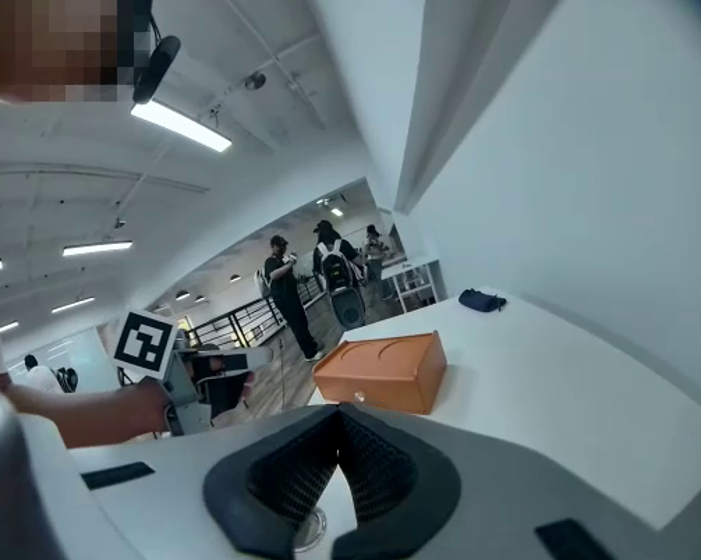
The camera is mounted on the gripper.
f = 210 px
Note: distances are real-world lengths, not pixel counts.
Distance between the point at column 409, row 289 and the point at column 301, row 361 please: 174 centimeters.
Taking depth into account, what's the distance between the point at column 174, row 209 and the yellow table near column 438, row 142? Not in frame.
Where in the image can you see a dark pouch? column 481, row 300
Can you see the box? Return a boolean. True
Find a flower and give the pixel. Not in this picture.
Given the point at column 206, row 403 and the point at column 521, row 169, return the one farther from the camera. The point at column 521, row 169.
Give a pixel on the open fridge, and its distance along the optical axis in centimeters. No open fridge in this image.
